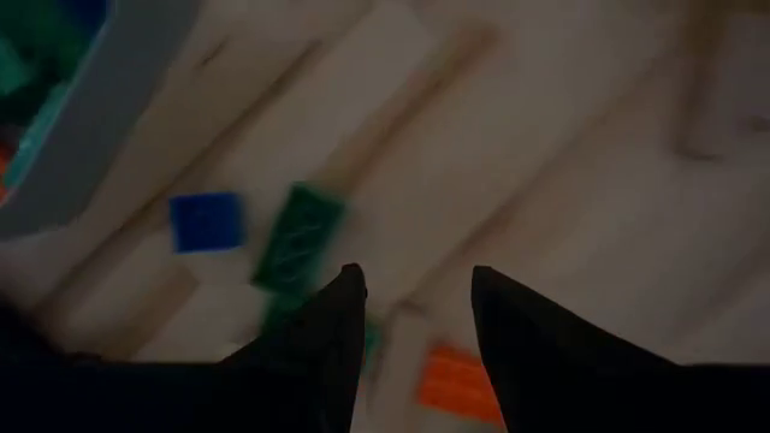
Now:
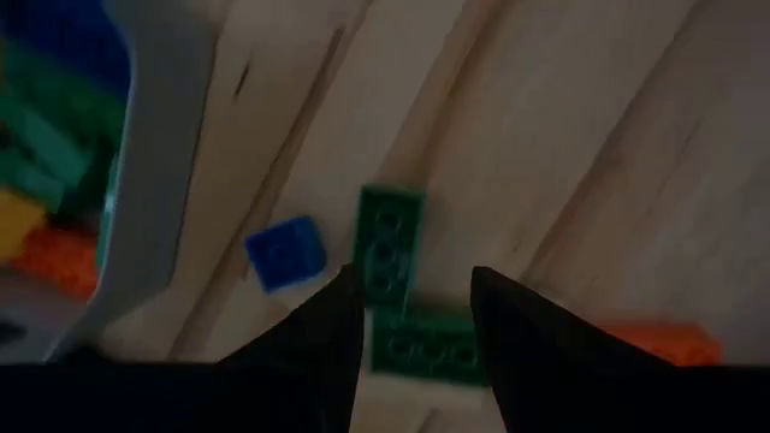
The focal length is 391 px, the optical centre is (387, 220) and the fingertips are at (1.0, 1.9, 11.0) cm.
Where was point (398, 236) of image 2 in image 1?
[316, 235]
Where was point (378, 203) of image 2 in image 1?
[304, 202]
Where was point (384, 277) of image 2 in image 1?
[290, 265]
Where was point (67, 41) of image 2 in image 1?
out of view
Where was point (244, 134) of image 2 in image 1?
[198, 104]
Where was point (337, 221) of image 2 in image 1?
[262, 207]
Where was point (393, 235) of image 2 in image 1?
[311, 233]
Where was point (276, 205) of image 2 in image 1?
[209, 176]
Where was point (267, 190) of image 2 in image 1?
[204, 161]
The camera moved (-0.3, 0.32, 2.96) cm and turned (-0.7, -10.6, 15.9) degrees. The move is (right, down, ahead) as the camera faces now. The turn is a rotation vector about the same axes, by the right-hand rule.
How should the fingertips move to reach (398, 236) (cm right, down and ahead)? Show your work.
Same point in image 1: (316, 235)
Lens distortion: small
Corrected for the turn = (316, 235) rotated by (0.7, 10.6, -15.9) degrees = (394, 239)
Disparity in x = 394 - 398 = -4 px, too small to triangulate
Estimated depth ≈ 19.1 cm
Right of the camera = (x - centre x) × depth / focal length = (398 - 387) × 19.1 / 391 = 0.5 cm
Down from the camera = (y - centre y) × depth / focal length = (236 - 220) × 19.1 / 391 = 0.8 cm
Offset = (right, down, depth) - fingertips = (0.5, 0.8, 19.1) - (1.0, 1.9, 11.0) = (-0.5, -1.1, 8.1) cm
Between the fingers? no
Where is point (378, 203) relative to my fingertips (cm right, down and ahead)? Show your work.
Same point in image 1: (304, 202)
Lens distortion: small
Corrected for the turn = (304, 202) rotated by (0.7, 10.6, -15.9) degrees = (374, 211)
Disparity in y = 211 - 203 = 8 px, too small to triangulate
Estimated depth ≈ 18.9 cm
Right of the camera = (x - centre x) × depth / focal length = (378 - 387) × 18.9 / 391 = -0.4 cm
Down from the camera = (y - centre y) × depth / focal length = (203 - 220) × 18.9 / 391 = -0.8 cm
Offset = (right, down, depth) - fingertips = (-0.4, -0.8, 18.9) - (1.0, 1.9, 11.0) = (-1.4, -2.7, 7.9) cm
Between the fingers? no
